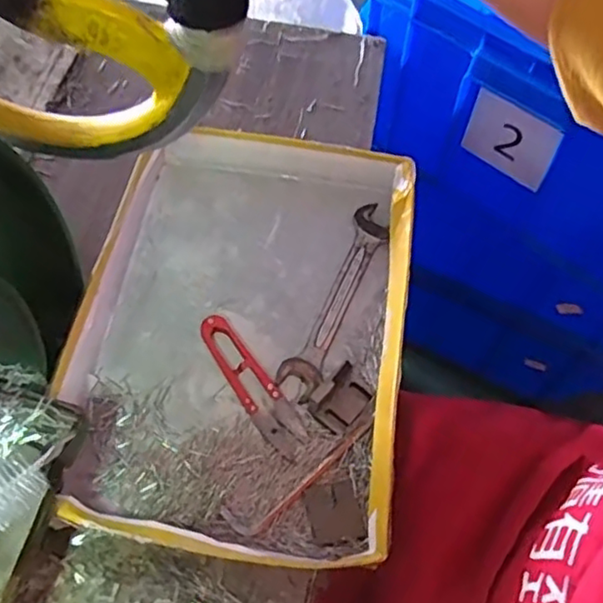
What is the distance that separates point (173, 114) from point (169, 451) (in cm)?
21.2

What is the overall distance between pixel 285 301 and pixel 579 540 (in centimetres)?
24.6

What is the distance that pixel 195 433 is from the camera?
0.424 metres

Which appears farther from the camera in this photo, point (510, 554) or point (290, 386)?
point (290, 386)

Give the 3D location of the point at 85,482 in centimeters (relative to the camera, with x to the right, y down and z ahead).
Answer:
(-13.8, 11.5, 40.6)

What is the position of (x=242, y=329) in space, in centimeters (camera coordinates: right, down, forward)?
(-4.3, 2.0, 46.1)

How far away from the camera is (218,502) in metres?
0.399

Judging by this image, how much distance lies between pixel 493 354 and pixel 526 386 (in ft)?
0.291

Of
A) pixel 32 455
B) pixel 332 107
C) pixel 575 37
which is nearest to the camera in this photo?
pixel 575 37

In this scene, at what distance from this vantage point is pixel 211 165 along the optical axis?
0.535 meters

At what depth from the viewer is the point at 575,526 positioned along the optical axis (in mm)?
366

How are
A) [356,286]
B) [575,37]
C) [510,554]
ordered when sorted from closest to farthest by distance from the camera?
[575,37], [510,554], [356,286]

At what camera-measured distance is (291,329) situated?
46.7cm

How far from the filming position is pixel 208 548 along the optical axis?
361 mm

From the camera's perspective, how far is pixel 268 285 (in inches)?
19.03

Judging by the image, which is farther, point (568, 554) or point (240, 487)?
point (240, 487)

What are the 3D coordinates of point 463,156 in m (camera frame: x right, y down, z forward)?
(0.187, -0.168, 0.734)

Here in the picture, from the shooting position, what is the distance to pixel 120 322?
0.464 m

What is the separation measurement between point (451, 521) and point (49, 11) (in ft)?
1.341

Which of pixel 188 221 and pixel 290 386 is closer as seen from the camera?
pixel 290 386

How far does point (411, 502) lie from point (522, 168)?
1.299 ft

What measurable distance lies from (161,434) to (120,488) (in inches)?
1.64

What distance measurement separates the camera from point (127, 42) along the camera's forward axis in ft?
1.065
